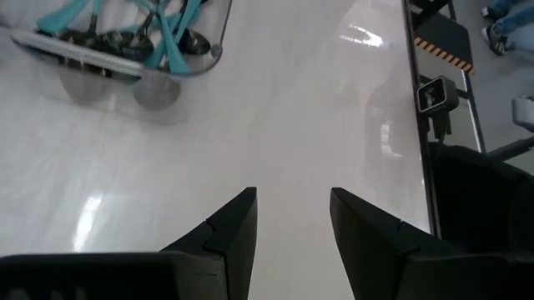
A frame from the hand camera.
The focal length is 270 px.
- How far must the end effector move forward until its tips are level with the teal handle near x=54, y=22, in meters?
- 0.172 meters
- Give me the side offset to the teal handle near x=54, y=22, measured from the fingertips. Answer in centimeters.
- 20.6 centimeters to the left
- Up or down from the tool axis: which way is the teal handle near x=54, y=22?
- up
